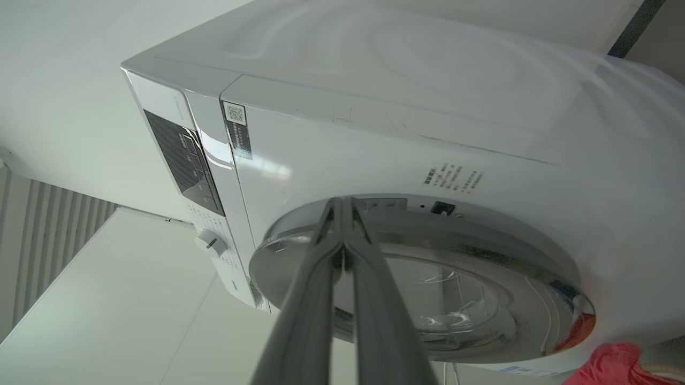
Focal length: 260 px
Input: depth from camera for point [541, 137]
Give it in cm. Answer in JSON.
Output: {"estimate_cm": 24.1}
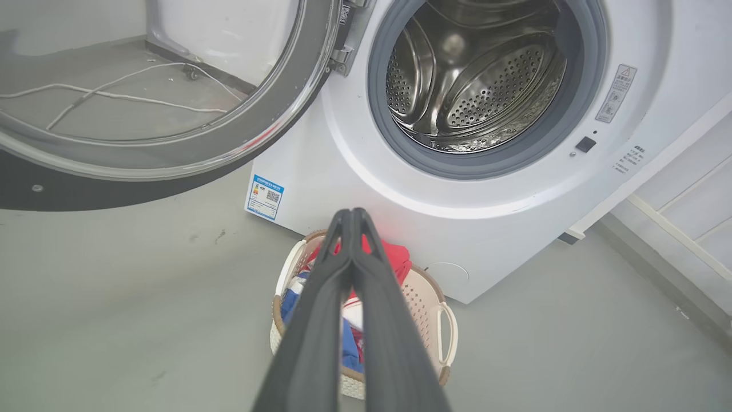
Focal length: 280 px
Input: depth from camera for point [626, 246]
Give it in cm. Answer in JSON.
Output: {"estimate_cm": 148.0}
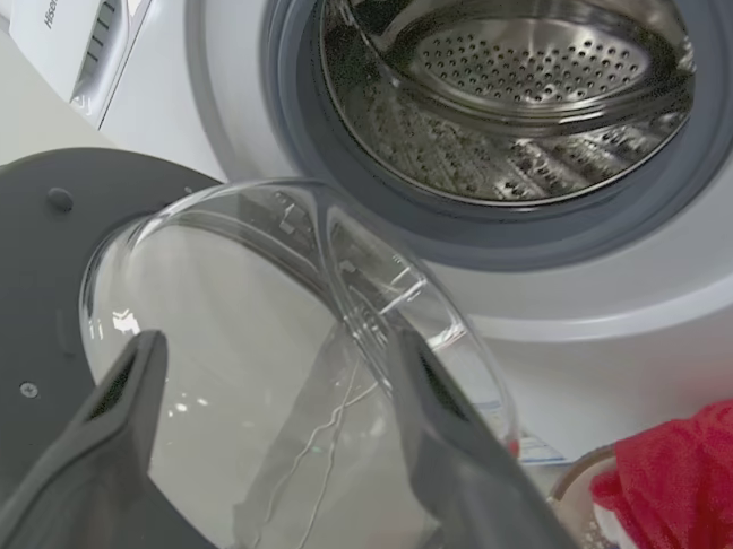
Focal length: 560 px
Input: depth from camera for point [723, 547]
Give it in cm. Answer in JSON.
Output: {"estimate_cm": 50.5}
